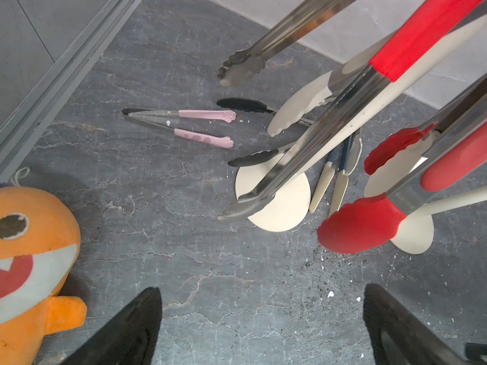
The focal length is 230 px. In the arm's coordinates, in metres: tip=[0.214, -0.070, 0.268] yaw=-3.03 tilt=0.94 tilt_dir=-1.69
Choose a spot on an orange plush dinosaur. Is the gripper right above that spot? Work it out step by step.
Orange plush dinosaur: at (8, 237)
Where the gripper would land: (206, 290)
Offset right in the image ≈ -0.188 m
Offset up in the image ≈ 0.043 m
Image right, in the arm's axes = (cos(yaw), sin(yaw)) = (cos(-3.03), sin(-3.03)) = (-0.994, -0.111)
Image up, in the arm's axes = (-sin(yaw), cos(yaw)) = (0.111, -0.994)
Move = offset right * image right + offset up * image up = -0.188 * (-0.994, -0.111) + 0.043 * (0.111, -0.994) = (0.192, -0.022) m
New position = tip + move = (0.214, -0.070) + (0.192, -0.022) = (0.406, -0.092) m
Distance to move = sqrt(0.192^2 + (-0.022)^2) = 0.193 m
Lined up (within 0.02 m)? 0.193 >= 0.02, so no
